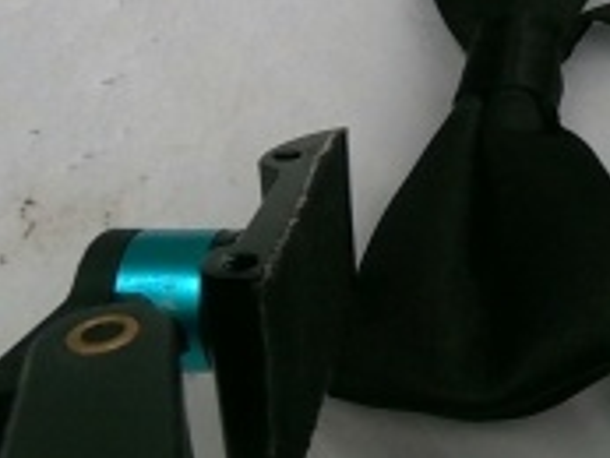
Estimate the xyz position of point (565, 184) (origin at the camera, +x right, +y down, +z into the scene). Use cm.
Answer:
(3.4, -0.6, 9.5)

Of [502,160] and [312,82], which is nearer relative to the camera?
[502,160]

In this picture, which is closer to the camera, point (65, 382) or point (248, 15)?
point (65, 382)

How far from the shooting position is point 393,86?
135mm

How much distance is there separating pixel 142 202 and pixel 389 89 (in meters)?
0.045

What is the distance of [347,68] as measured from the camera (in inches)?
5.45

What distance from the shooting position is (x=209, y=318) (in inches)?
2.81

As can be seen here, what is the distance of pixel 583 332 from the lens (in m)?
0.085

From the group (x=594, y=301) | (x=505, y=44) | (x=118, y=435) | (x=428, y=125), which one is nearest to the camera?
(x=118, y=435)

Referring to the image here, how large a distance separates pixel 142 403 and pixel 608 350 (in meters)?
0.051

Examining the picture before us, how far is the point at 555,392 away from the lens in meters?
0.089

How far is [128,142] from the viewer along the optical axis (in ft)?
0.456

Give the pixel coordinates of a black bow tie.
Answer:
(516,265)

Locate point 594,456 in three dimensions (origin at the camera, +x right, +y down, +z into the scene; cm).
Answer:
(3.9, 3.1, 10.0)

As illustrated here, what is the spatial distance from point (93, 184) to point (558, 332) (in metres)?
0.083

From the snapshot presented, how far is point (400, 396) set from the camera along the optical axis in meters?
0.100

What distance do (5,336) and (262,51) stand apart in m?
0.063

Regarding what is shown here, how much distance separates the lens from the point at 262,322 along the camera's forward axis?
69mm
